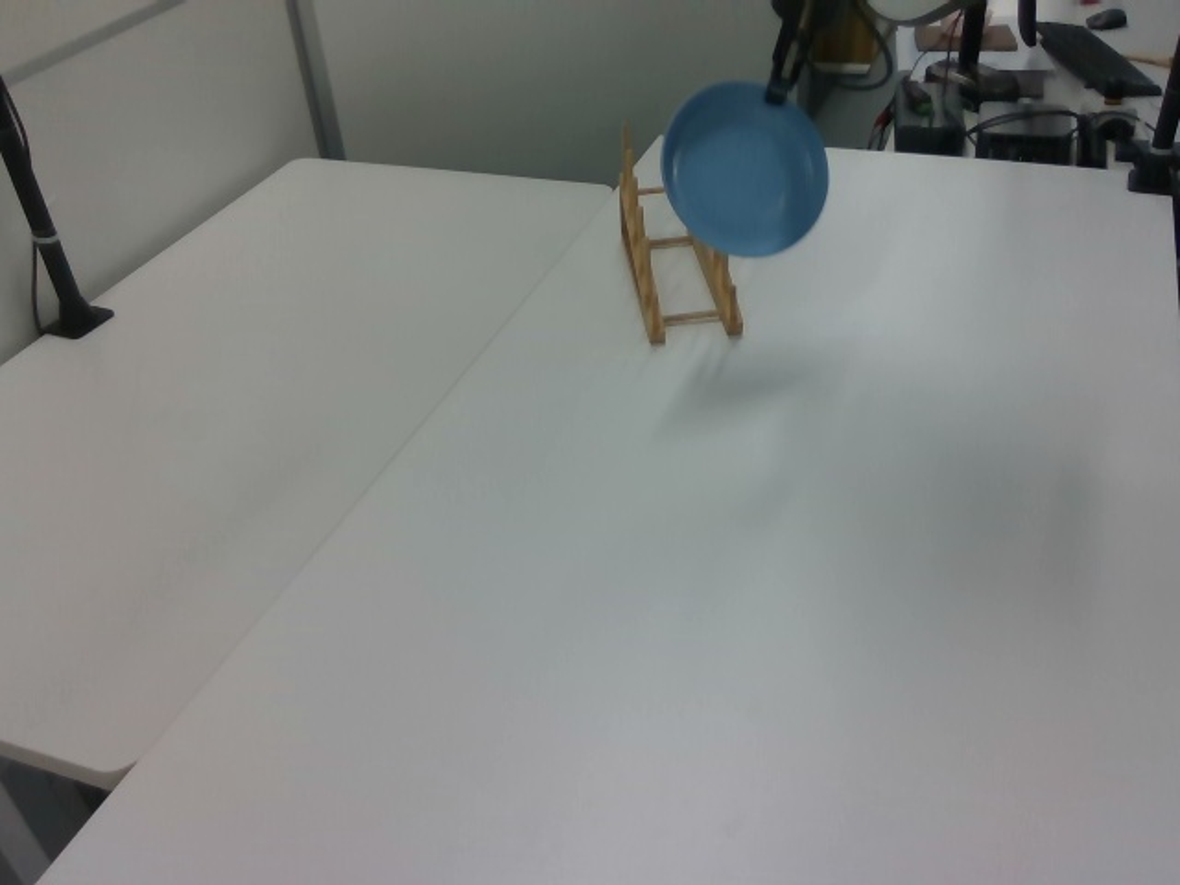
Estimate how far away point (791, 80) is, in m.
1.15
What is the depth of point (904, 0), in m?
0.94
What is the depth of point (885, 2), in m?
0.95
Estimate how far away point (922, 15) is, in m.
0.95
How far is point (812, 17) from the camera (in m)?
1.11
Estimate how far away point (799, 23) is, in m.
1.12
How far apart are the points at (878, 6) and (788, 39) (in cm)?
18.9
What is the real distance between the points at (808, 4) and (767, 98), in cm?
16.0
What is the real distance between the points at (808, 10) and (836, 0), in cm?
2.7
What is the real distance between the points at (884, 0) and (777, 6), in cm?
19.6
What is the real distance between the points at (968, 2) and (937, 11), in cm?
2.5
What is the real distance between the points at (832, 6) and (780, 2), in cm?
5.1
